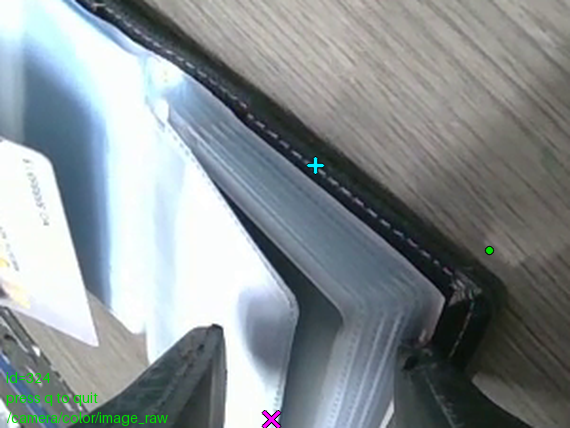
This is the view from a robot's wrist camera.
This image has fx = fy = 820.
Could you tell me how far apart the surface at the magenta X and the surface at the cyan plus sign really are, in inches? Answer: 2.1
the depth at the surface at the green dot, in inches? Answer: 5.0
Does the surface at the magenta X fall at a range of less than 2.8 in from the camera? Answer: No
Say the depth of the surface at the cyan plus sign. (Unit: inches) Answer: 5.6
